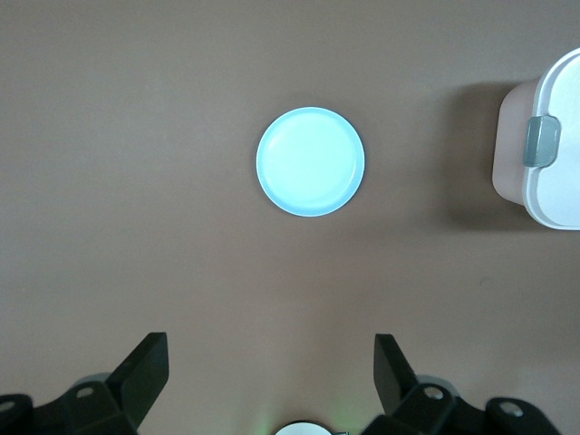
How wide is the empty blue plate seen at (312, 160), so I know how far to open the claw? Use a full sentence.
Edge to edge, the empty blue plate seen at (312, 160) spans 0.187 m.
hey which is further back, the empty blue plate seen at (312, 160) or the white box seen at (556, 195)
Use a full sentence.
Comparing the empty blue plate seen at (312, 160) with the white box seen at (556, 195), the object at greater depth is the empty blue plate.
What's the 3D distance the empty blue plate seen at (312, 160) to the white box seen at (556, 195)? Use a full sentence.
The actual distance between the empty blue plate seen at (312, 160) and the white box seen at (556, 195) is close to 0.360 m.
